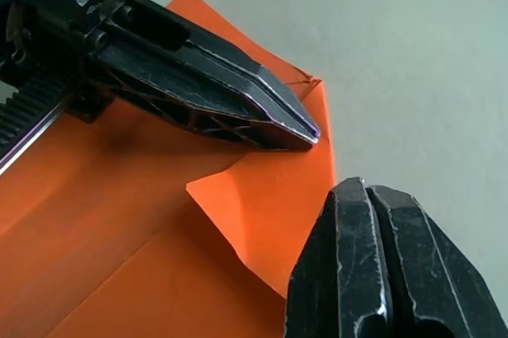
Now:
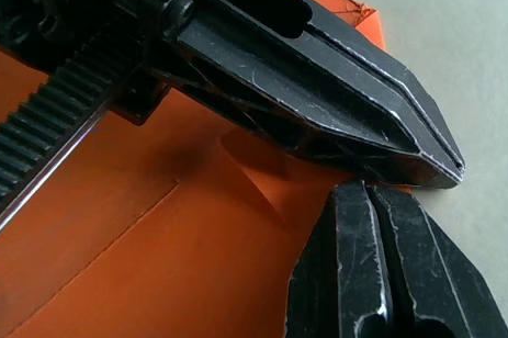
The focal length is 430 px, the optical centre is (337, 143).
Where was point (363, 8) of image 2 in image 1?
[312, 79]
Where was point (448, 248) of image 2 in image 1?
on the gripper
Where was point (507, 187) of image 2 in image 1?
hidden
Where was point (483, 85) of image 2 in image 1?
[410, 141]
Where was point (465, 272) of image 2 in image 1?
on the gripper
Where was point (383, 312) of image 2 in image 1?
on the gripper
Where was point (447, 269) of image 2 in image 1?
on the gripper
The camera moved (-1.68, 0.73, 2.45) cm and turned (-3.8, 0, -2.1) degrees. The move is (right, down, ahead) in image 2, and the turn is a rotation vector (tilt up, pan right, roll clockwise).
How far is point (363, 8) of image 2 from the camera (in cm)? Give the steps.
In image 1: (312, 79)
Lens distortion: small
Without the rotation = (312, 79) rotated by (3.8, 0, 2.1) degrees = (315, 49)
Parallax in x = 315 − 363 = -48 px
Pixels from centre = 315 − 337 = -22 px
Depth = (focal length × move right − pixels from centre × move ahead) / parallax = (430 × (-1.68) − (-22) × 2.45) / (-48) = (-722.4 − (-53.9)) / (-48) = -668.5 / (-48) = 13.9 cm
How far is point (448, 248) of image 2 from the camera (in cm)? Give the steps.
In image 1: it moves with the camera, so can't triangulate
Depth by eye ≈ 7.2 cm
